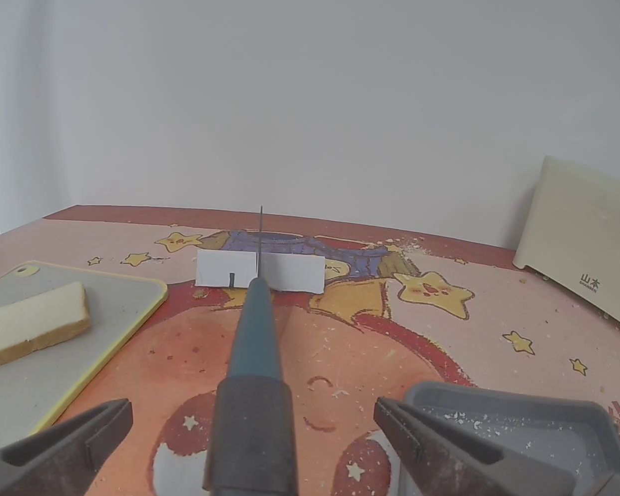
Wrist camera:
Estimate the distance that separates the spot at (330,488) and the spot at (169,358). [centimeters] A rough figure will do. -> My estimate is 12cm.
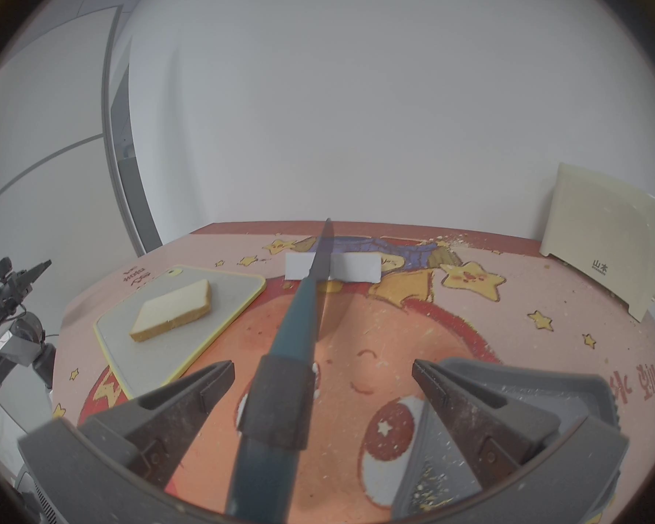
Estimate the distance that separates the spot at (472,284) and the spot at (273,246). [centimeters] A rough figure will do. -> My estimate is 33cm.
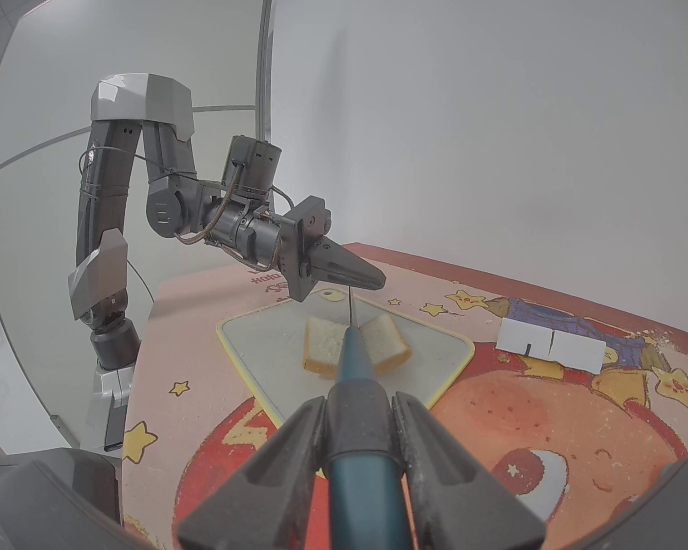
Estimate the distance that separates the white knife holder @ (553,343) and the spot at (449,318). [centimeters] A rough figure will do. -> My estimate is 13cm.
